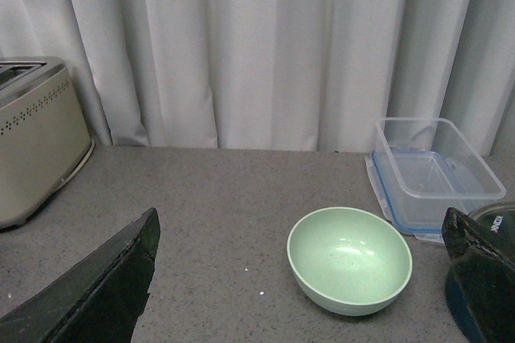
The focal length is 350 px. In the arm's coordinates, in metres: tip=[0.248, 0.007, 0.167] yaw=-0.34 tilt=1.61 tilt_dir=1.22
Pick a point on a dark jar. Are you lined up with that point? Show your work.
Dark jar: at (508, 226)
Going straight down, the gripper lands: below the picture
Error right in the picture: about 0.264 m
Error up in the picture: about 0.221 m
Picture right, in the arm's axes = (cos(yaw), sin(yaw)) = (cos(-0.34), sin(-0.34)) = (0.943, -0.333)
Picture up, in the arm's axes = (-sin(yaw), cos(yaw)) = (0.333, 0.943)
Move = error right * picture right + error up * picture up = 0.264 * (0.943, -0.333) + 0.221 * (0.333, 0.943) = (0.323, 0.120) m
Target = tip + move = (0.248, 0.007) + (0.323, 0.120) = (0.571, 0.127) m
Length of the move = sqrt(0.323^2 + 0.120^2) = 0.345 m
Lined up (within 0.02 m)? 0.345 >= 0.02, so no
